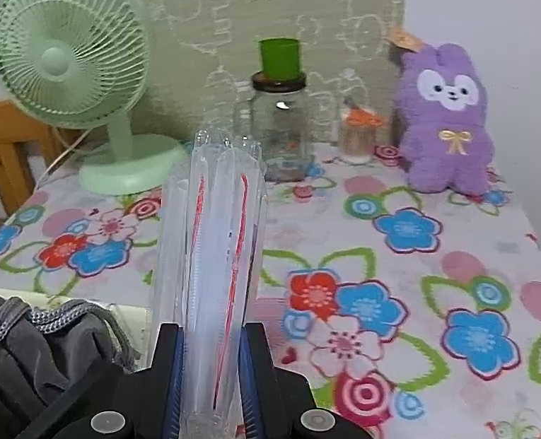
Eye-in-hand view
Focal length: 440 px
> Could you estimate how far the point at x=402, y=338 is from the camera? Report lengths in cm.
36.6 cm
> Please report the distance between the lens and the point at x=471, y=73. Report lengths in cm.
56.4 cm
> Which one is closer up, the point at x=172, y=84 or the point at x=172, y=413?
the point at x=172, y=413
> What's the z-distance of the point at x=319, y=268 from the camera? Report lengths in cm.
44.8 cm
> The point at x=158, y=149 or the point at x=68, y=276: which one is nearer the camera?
the point at x=68, y=276
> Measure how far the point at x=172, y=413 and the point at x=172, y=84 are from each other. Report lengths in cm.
67.2 cm
